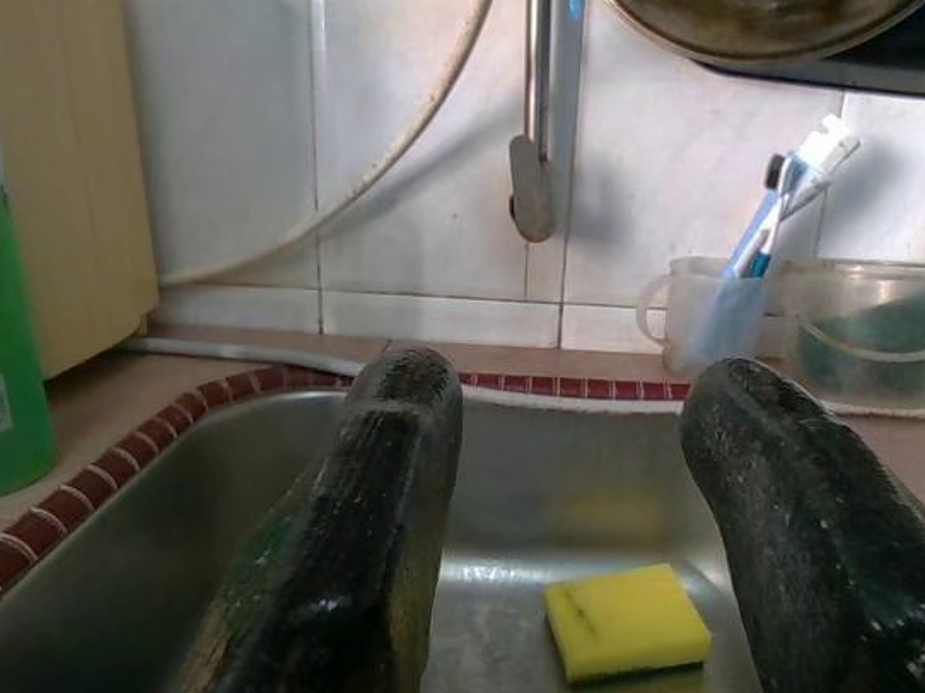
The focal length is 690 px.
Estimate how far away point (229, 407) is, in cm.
43.7
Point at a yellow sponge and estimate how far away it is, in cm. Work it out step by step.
Pixel: (627, 622)
Opposite edges: (553, 636), (696, 611)
Size in pixels = √((696 - 553)² + (636 - 611)²) = 145 px
Physical size ≈ 9.7 cm
Depth = focal length · physical size / size in pixels = 690 · 9.7 / 145 = 46.2 cm
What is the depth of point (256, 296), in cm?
53.9
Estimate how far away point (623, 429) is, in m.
0.469
